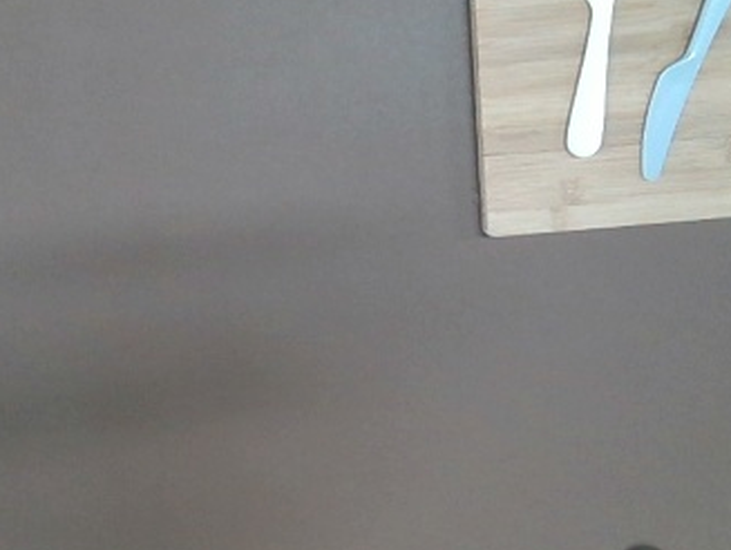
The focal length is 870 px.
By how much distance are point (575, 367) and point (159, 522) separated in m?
0.32

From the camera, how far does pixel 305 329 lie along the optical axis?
24.10 inches

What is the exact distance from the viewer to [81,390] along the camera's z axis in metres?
0.61

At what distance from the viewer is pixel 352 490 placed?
63.4 cm

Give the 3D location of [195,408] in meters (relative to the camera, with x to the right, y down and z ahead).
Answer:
(-0.124, 0.097, 0.618)

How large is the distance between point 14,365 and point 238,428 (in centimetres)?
16.9

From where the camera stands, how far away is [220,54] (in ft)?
1.89

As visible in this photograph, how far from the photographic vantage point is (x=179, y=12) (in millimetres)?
571

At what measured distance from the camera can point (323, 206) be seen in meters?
0.60

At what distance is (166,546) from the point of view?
63.5cm

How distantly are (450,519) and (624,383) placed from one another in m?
0.16

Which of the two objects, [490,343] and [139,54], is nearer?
[139,54]

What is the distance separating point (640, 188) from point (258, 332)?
27.7 cm

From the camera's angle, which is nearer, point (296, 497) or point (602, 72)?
point (602, 72)

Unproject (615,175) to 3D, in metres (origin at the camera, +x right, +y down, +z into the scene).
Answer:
(0.165, -0.066, 0.595)

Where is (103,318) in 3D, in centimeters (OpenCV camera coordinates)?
(-18.7, 3.1, 60.3)

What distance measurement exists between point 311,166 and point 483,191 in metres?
0.12

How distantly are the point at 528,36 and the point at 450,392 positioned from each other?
0.25 meters

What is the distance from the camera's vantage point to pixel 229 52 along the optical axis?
0.58 m

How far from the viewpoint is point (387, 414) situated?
62.6 centimetres

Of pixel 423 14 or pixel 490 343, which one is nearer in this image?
pixel 423 14
